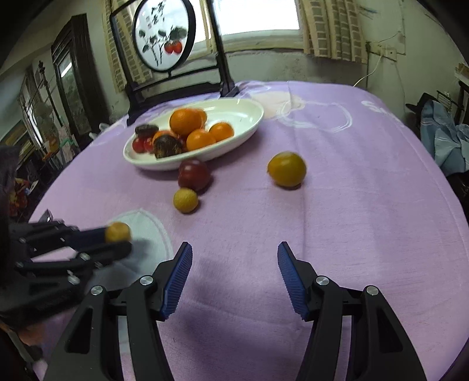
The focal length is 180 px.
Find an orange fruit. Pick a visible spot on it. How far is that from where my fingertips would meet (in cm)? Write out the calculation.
Where the fingertips would meet: at (237, 249), depth ~ 12.9 cm
Orange fruit: at (287, 169), depth ~ 17.3 cm
Forward = object depth - fingertip depth = 17.3 - 12.9 = 4.4 cm
Right of the fingertips ~ 5.0 cm
Down from the fingertips ~ -6.7 cm
Straight-line distance = sqrt(forward**2 + right**2 + down**2) = sqrt(4.4**2 + 5.0**2 + (-6.7)**2) = 9.4 cm
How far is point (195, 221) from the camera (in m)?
0.180
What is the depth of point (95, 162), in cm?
34.6
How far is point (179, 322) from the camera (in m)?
0.112
